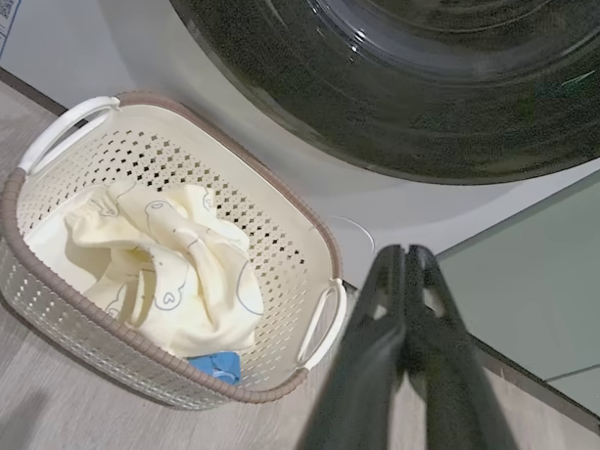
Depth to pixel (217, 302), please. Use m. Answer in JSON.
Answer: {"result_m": 0.424}
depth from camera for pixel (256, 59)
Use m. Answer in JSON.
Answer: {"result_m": 0.438}
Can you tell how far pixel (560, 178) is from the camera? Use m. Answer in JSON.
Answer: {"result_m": 0.492}
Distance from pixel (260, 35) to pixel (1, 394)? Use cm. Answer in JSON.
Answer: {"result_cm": 38.8}
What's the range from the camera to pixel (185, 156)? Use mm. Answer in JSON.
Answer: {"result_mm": 567}
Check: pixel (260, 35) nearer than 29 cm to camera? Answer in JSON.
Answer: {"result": false}
